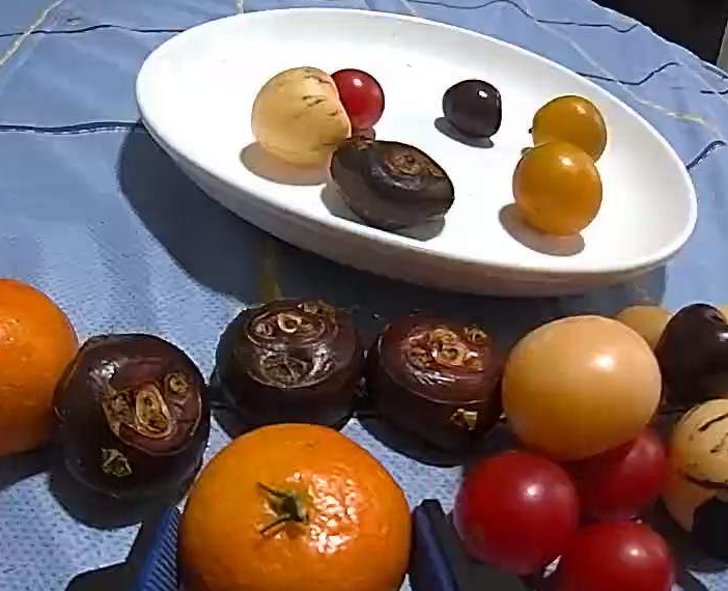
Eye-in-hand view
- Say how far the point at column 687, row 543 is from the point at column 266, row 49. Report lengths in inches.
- The point at column 266, row 49 lies at a distance from the point at column 687, row 543 of about 12 inches.
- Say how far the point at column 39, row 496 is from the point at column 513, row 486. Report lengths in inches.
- The point at column 513, row 486 lies at a distance from the point at column 39, row 496 of about 4 inches.
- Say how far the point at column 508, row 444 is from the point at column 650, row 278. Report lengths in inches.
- The point at column 650, row 278 lies at a distance from the point at column 508, row 444 of about 5 inches.
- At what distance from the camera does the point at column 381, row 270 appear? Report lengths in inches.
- In this image, the depth of the point at column 381, row 270 is roughly 8 inches.
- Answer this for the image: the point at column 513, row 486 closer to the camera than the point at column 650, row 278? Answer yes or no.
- yes
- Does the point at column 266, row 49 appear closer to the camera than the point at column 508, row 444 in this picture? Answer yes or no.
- no
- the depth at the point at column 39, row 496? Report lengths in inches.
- From the look of it, the point at column 39, row 496 is 5 inches from the camera.
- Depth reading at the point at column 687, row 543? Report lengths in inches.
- From the viewpoint of this photo, the point at column 687, row 543 is 6 inches away.
